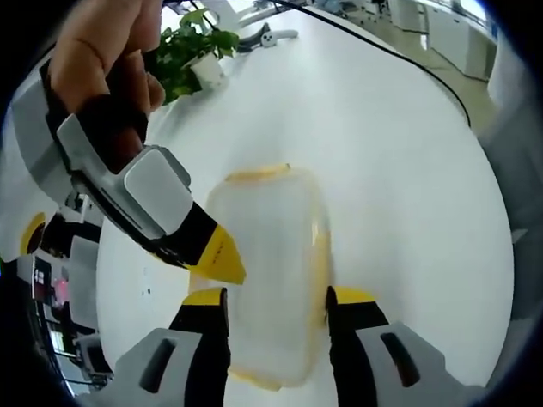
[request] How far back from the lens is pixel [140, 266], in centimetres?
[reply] 30.4 centimetres.
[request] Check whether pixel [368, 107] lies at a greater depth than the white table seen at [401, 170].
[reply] Yes.
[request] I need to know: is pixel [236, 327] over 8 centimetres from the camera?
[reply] Yes.
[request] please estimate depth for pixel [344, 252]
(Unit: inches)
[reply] 6.6 inches.
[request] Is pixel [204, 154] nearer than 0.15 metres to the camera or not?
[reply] No.
